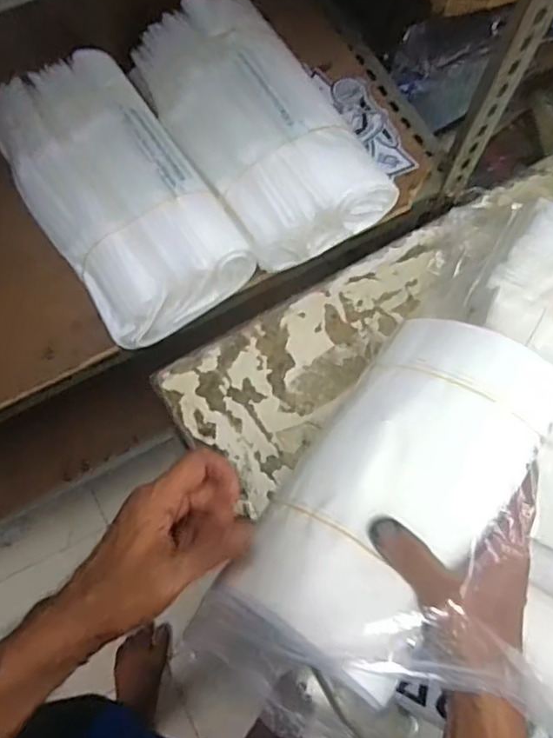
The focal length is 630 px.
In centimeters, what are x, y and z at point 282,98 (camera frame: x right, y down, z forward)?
(0.5, -24.1, 56.4)

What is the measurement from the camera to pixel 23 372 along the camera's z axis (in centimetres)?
58.9

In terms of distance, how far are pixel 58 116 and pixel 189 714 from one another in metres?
1.09

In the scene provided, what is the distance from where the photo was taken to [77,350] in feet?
1.97

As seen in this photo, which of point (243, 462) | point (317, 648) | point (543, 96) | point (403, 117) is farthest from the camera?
point (543, 96)

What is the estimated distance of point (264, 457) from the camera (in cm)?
60.7

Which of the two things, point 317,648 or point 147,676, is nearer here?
point 317,648

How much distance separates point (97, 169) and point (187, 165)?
3.06 inches

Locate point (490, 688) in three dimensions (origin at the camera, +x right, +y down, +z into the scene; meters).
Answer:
(0.118, 0.176, 0.345)

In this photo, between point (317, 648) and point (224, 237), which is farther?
point (224, 237)

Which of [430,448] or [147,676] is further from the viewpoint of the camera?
[147,676]

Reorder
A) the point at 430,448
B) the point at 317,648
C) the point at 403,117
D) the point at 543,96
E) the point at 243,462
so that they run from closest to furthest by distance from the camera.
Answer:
the point at 317,648 → the point at 430,448 → the point at 243,462 → the point at 403,117 → the point at 543,96

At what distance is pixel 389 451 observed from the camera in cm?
41.8

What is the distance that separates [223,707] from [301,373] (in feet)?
2.83

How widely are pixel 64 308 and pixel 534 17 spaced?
18.33 inches

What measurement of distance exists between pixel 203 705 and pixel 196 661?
0.08 metres

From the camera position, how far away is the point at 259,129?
547 mm

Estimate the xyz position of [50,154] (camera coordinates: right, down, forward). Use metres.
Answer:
(-0.196, -0.187, 0.552)

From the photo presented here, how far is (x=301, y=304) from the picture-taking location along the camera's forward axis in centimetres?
65.6

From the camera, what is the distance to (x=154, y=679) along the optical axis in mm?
1224

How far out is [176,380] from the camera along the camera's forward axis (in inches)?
24.62

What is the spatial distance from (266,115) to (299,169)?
5.7cm

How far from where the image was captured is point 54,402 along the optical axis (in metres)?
0.98
